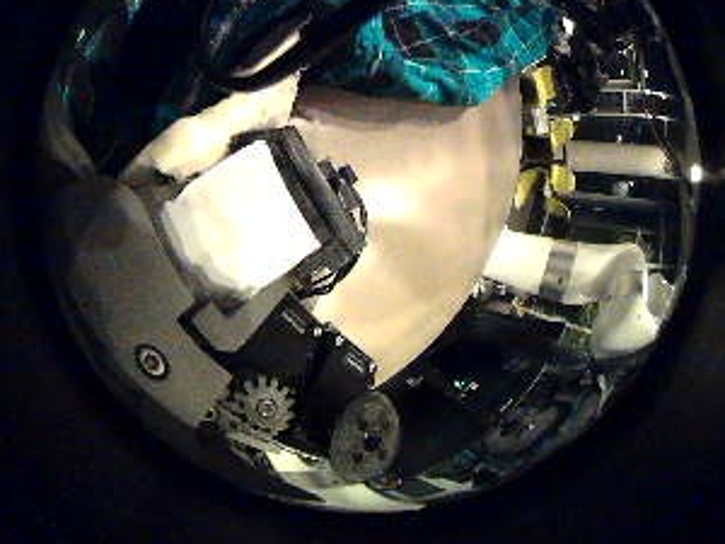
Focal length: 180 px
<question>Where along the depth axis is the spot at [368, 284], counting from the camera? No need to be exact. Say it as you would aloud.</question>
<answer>Twelve centimetres.</answer>
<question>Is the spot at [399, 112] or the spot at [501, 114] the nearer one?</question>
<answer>The spot at [399, 112].</answer>
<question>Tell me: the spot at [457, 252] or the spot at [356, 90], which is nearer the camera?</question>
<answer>The spot at [356, 90].</answer>
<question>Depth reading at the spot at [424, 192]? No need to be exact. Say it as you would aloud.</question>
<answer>Eleven centimetres.</answer>
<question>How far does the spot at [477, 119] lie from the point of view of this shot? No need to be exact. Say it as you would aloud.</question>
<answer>Ten centimetres.</answer>
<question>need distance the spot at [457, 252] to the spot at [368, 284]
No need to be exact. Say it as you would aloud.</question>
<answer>Nine centimetres.</answer>
